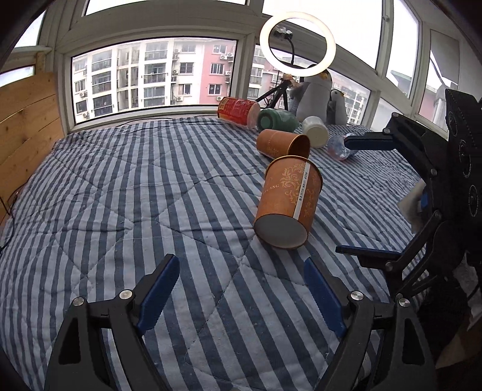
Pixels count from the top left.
[INFO] nearest to cam (the green can|the striped blanket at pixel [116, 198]): striped blanket
[INFO] estimated 3D distance, the green can at pixel [270, 118] to the striped blanket at pixel [116, 198] (mm): 398
[INFO] the brown cup at pixel [293, 181] grasp width (mm): 56
